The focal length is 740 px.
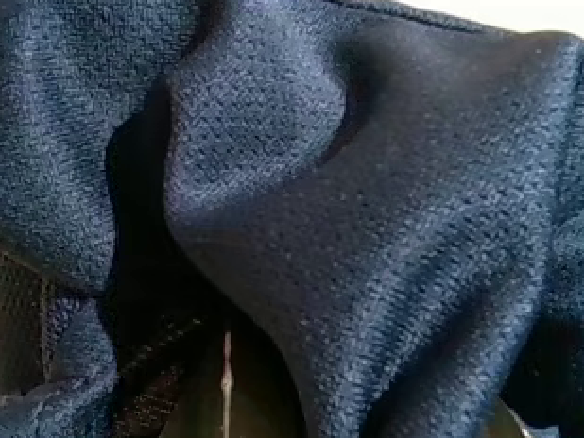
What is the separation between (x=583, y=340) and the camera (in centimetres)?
10.8

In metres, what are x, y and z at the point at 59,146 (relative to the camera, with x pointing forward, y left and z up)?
(0.095, 0.030, 0.010)

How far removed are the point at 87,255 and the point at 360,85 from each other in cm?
4.3

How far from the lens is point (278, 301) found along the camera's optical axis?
0.09 metres

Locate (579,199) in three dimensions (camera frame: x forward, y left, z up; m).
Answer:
(0.102, -0.038, 0.003)

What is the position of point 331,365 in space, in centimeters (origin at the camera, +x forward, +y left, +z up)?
(8.2, -0.4, -1.6)

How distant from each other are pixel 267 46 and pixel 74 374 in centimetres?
5.1

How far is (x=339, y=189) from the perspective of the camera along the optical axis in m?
0.09

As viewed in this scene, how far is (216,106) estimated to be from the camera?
9.3 cm

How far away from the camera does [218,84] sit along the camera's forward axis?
0.305 feet

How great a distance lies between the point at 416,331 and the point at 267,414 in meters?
0.02

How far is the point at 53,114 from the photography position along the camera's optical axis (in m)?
0.10

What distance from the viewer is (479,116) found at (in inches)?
3.60

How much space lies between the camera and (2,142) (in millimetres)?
93

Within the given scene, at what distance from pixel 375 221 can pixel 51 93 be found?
4.5 cm

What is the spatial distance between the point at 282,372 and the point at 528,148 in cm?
4.0

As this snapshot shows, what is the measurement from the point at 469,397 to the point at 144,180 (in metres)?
0.05

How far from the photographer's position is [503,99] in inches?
3.64
